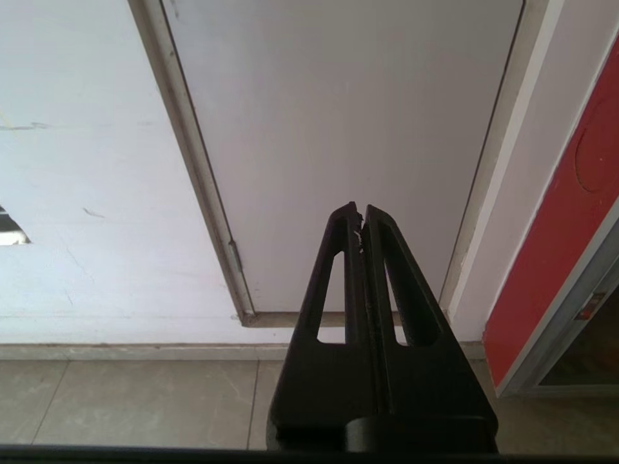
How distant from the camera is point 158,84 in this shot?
2.167 feet

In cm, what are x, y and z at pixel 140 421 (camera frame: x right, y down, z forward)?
(-47.5, 53.4, 119.1)

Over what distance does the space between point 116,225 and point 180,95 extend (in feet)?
1.13

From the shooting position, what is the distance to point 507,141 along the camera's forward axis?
0.72 metres

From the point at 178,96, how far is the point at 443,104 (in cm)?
44.0

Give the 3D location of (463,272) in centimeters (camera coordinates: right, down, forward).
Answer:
(36.8, 9.5, 99.1)

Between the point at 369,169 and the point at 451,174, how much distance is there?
16.0 centimetres

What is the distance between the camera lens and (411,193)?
83.9cm

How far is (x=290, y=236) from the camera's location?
0.95 metres

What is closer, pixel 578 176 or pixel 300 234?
pixel 578 176

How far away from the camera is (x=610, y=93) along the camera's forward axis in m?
0.58

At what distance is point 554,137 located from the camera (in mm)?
693

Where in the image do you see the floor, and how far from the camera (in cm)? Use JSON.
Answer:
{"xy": [104, 400], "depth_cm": 123.8}

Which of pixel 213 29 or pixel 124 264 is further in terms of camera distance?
pixel 124 264

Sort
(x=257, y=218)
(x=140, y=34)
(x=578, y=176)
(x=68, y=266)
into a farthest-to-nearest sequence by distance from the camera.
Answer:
1. (x=68, y=266)
2. (x=257, y=218)
3. (x=578, y=176)
4. (x=140, y=34)

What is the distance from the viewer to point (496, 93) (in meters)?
0.68

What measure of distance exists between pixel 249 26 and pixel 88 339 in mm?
1064

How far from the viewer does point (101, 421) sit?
120.0 centimetres
